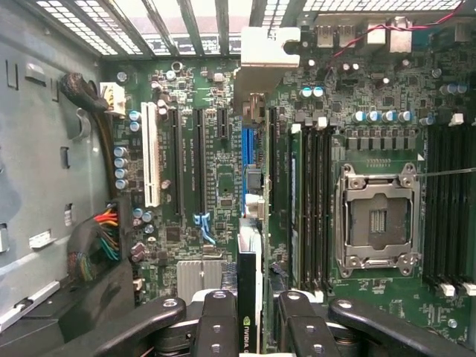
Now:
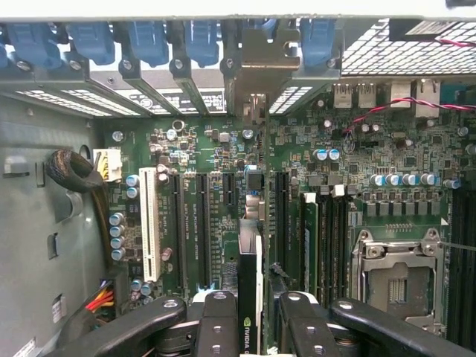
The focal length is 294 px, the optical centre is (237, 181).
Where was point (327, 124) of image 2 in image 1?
[312, 63]
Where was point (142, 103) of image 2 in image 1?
[144, 33]
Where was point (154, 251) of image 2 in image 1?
[154, 179]
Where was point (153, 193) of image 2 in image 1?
[154, 125]
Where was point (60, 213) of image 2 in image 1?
[71, 133]
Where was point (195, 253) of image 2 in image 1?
[192, 185]
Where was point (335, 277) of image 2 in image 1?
[320, 207]
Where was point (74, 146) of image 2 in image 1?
[83, 76]
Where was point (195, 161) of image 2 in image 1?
[192, 100]
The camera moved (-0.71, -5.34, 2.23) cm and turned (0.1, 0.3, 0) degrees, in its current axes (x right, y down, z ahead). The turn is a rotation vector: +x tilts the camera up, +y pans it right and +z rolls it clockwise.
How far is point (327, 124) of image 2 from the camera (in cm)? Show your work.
Same point in image 1: (312, 63)
Lens distortion: small
With the camera's turn undone = (312, 63) rotated by (-0.1, -0.3, 0) degrees = (310, 64)
Disparity in y = 64 − 124 = -60 px
Pixels from centre = 64 − 181 = -117 px
Depth = (focal length × move down − pixels from centre × move ahead) ÷ disparity = (294 × (-5.34) − (-117) × 2.23) ÷ (-60) = (-1569.96 − (-260.91)) ÷ (-60) = -1309.05 ÷ (-60) = 21.8 cm
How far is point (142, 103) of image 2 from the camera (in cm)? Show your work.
Same point in image 1: (144, 33)
Lens distortion: small
With the camera's turn undone = (144, 33) rotated by (-0.1, -0.3, 0) degrees = (142, 33)
Disparity in y = 33 − 103 = -70 px
Pixels from centre = 33 − 181 = -148 px
Depth = (focal length × move down − pixels from centre × move ahead) ÷ disparity = (294 × (-5.34) − (-148) × 2.23) ÷ (-70) = (-1569.96 − (-330.04)) ÷ (-70) = -1239.92 ÷ (-70) = 17.7 cm
